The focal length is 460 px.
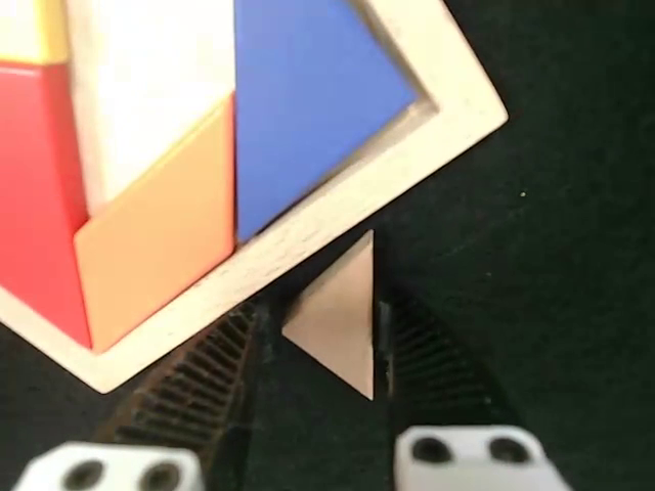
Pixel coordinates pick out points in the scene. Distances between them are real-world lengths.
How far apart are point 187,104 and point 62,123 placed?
0.084ft

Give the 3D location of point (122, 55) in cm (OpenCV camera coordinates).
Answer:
(-3.9, -3.6, 9.3)

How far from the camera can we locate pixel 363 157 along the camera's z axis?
0.330 feet

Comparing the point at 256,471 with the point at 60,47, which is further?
the point at 256,471

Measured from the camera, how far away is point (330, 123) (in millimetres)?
94

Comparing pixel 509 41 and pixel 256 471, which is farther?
pixel 256 471

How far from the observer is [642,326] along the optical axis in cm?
12.4

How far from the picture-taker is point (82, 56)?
92 millimetres

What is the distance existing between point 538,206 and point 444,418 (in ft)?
0.179

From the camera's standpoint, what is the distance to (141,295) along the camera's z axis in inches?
4.49

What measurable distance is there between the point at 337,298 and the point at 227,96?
0.052m

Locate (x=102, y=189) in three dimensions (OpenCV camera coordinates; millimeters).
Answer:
(-49, -11, 106)

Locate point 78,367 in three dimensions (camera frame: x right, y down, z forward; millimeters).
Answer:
(-66, 35, 126)

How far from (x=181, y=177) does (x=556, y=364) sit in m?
0.111

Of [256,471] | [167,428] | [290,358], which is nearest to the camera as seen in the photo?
[167,428]

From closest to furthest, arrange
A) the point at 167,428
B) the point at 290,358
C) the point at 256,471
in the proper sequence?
the point at 167,428
the point at 290,358
the point at 256,471

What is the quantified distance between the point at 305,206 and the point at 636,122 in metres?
0.073

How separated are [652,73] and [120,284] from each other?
126mm

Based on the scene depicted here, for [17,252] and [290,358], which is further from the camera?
[290,358]

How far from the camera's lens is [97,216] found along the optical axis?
0.348 ft

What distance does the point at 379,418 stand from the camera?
0.139 metres

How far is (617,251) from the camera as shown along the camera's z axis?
11.4 cm

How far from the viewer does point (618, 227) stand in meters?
0.111
